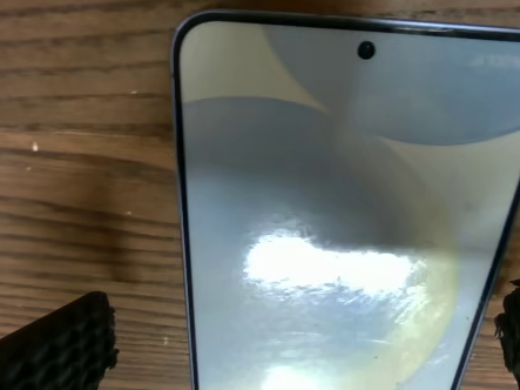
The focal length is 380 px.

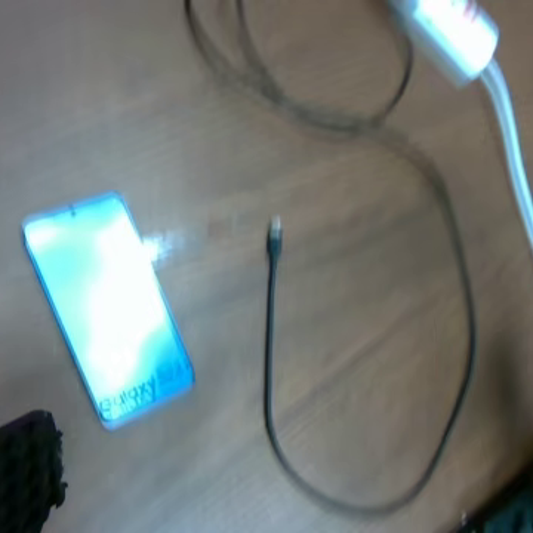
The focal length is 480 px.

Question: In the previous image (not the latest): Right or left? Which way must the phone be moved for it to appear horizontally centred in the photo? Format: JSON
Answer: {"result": "left"}

